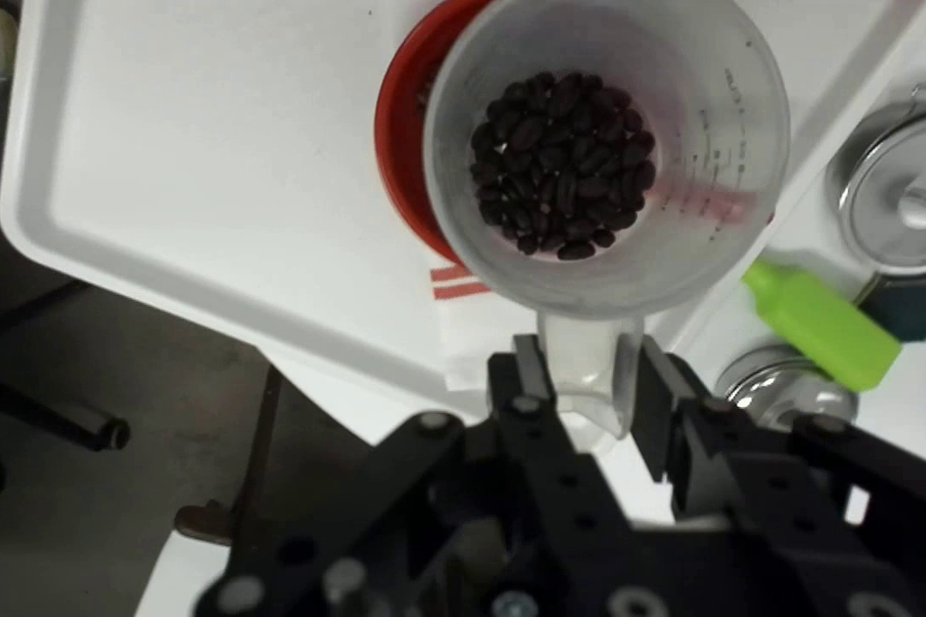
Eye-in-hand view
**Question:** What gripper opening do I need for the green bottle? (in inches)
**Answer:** Approximately 1.5 in.

